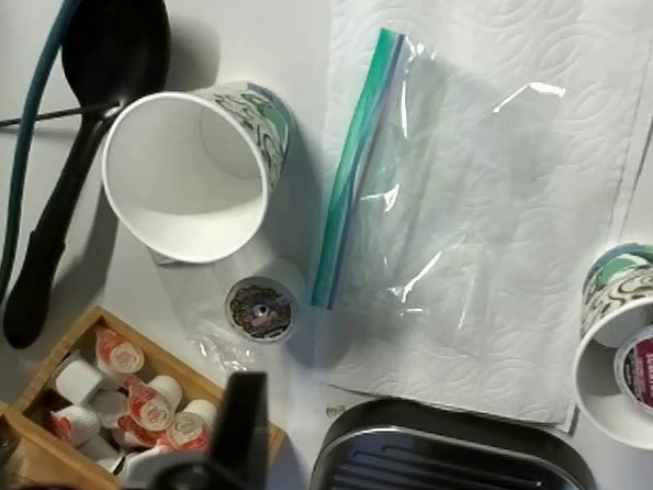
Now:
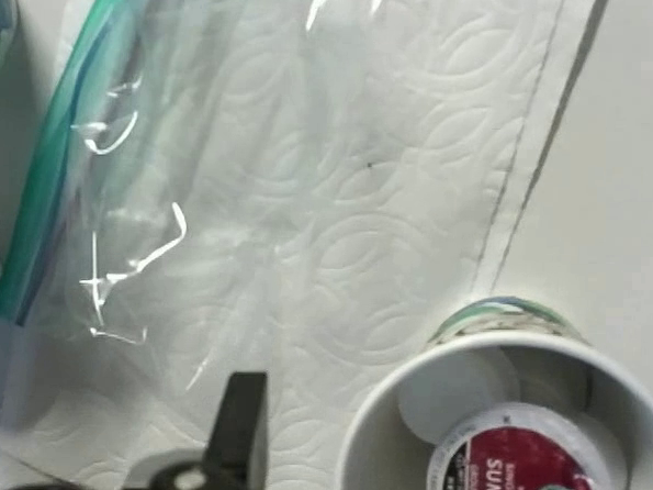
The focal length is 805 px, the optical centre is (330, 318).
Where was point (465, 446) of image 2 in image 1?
[633, 349]
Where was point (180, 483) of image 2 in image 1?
on the gripper
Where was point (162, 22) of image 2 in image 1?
[392, 115]
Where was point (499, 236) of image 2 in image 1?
[621, 208]
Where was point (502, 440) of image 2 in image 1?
[652, 343]
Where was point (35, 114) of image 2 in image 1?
[315, 181]
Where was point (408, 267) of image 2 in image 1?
[565, 234]
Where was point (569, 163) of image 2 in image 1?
out of view
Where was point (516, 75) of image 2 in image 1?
[621, 114]
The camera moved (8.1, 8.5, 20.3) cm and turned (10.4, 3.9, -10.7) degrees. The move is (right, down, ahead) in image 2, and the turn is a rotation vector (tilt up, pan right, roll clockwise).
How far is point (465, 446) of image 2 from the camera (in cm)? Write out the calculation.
Same point in image 1: (633, 349)
Lens distortion: small
Corrected for the turn = (633, 349) rotated by (-10.4, -3.9, 10.7) degrees = (555, 547)
Shift in y = 547 - 446 = 101 px
Pixels from centre = 547 - 318 = 229 px
Depth = (focal length × move down - pixels from centre × move ahead) / shift = (805 × 8.5 - 229 × 20.3) / 101 = (6842.5 - 4648.7) / 101 = 2193.8 / 101 = 21.7 cm
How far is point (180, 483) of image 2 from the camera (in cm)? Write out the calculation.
Same point in image 1: it moves with the camera, so can't triangulate
Estimated depth ≈ 11.4 cm
